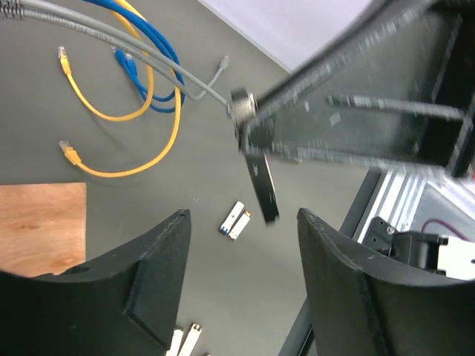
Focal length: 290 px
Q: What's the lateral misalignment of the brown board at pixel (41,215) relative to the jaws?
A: left: 10.5 inches
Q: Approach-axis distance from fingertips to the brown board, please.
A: 4.9 inches
